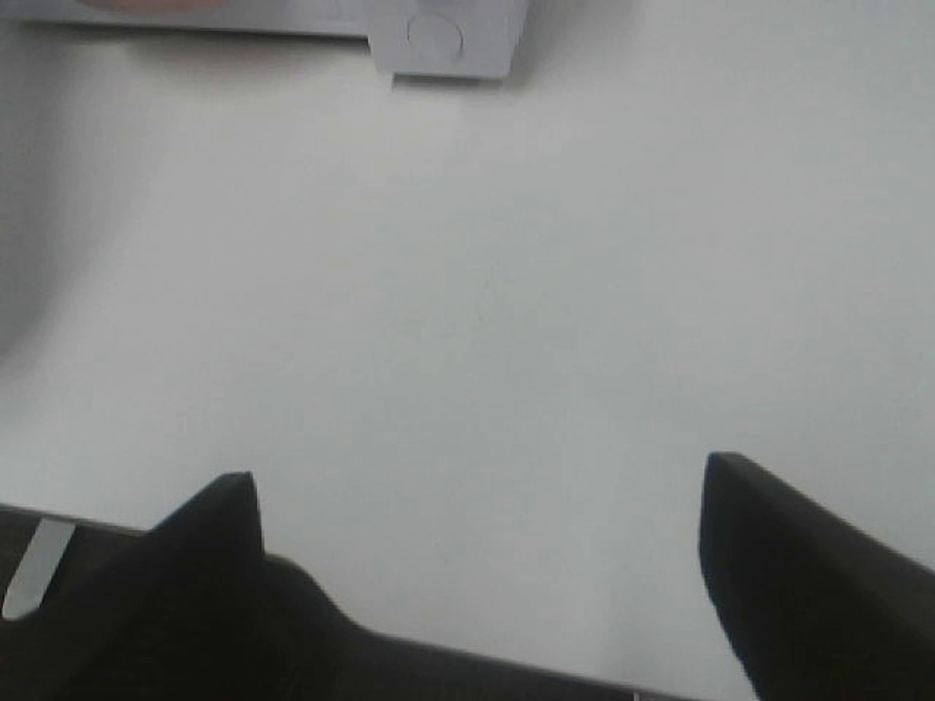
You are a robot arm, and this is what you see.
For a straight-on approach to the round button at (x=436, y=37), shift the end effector 1.2 cm to the left and 7.6 cm up.
